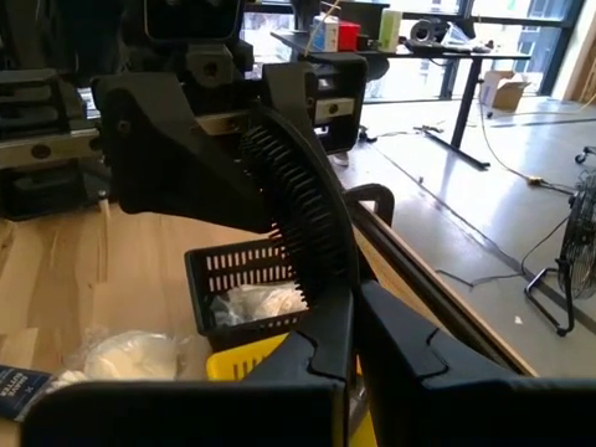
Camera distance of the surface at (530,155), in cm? 312.6 cm
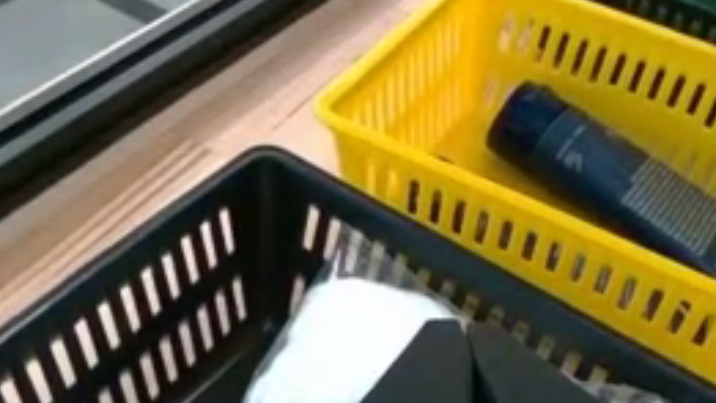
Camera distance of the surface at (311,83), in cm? 35.5 cm
